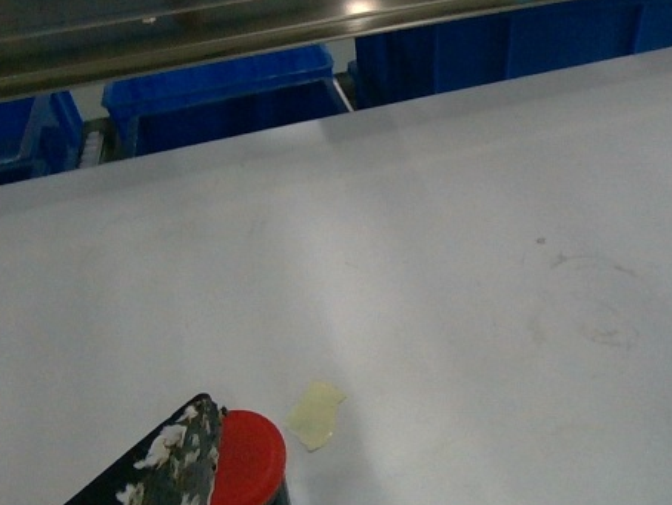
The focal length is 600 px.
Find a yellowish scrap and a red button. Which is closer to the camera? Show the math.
Yellowish scrap: at (317, 415), depth ~ 28.9 cm
Red button: at (246, 465), depth ~ 19.8 cm
Comparison: 19.8 < 28.9
Closer to the camera: red button
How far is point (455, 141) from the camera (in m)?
0.43
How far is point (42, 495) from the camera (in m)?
0.27
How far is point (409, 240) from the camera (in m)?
0.37
